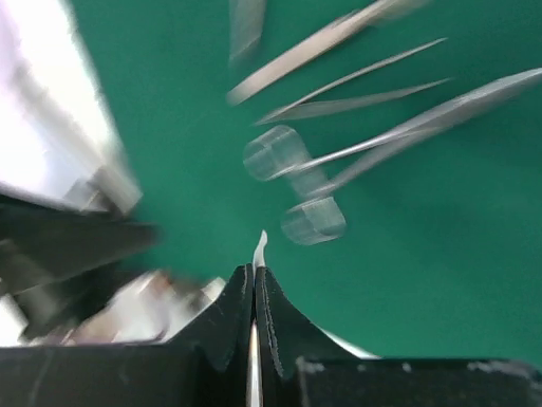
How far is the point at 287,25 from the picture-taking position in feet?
0.660

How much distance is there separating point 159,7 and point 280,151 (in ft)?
0.377

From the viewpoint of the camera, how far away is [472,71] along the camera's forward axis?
15.8cm

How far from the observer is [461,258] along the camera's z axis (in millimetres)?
197

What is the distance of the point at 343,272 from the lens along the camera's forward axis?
10.00 inches

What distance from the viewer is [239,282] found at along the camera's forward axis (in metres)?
0.122

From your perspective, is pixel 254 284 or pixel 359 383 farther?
pixel 254 284

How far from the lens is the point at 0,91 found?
518 millimetres

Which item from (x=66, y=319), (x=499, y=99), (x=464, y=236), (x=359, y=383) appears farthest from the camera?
(x=66, y=319)

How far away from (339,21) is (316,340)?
0.148 meters

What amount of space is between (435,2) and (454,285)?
0.128 meters

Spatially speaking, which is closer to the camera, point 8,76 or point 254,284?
point 254,284

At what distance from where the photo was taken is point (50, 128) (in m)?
0.461

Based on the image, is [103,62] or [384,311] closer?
[384,311]

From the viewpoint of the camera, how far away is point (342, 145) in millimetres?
212

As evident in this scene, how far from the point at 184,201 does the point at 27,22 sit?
226 mm

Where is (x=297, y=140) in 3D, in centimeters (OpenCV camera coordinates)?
(1.4, -3.4, 23.0)

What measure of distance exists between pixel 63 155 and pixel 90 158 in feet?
0.227

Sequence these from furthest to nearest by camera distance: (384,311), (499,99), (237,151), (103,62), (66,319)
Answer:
(66,319), (103,62), (237,151), (384,311), (499,99)

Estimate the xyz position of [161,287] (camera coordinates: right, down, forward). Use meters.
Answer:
(-0.124, 0.094, 0.461)

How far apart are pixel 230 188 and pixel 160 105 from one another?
0.080 metres

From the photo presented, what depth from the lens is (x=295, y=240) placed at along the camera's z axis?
0.270 metres

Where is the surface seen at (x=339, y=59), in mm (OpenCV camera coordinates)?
(31, -65, 192)
